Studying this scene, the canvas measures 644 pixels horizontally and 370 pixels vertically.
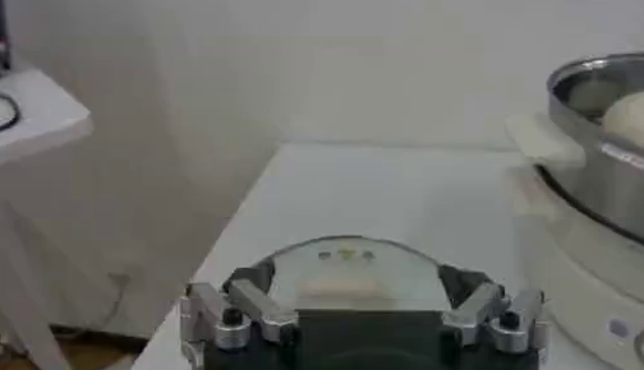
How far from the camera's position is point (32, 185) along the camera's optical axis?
3.561ft

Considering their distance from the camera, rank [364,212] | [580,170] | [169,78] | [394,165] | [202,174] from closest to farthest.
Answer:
[580,170], [364,212], [394,165], [169,78], [202,174]

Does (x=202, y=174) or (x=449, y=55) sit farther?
(x=202, y=174)

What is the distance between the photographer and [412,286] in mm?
479

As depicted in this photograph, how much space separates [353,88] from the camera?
0.745 metres

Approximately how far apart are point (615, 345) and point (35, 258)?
139.7 cm

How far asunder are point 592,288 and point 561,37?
1.415 ft

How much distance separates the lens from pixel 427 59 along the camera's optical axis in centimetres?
68.7

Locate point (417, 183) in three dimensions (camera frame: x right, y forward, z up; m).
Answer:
(0.152, 0.666, 0.004)

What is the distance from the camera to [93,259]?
118.7 cm

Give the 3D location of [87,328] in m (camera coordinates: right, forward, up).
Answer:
(-0.746, 1.389, -0.457)

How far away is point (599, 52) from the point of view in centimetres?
61.6

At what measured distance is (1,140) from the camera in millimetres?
395

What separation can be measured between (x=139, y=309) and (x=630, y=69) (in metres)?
1.294

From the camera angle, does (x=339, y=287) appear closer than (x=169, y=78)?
Yes

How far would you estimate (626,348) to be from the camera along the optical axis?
1.133 feet

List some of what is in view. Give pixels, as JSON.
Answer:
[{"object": "glass lid", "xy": [341, 266]}]

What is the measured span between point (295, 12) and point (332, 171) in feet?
0.904
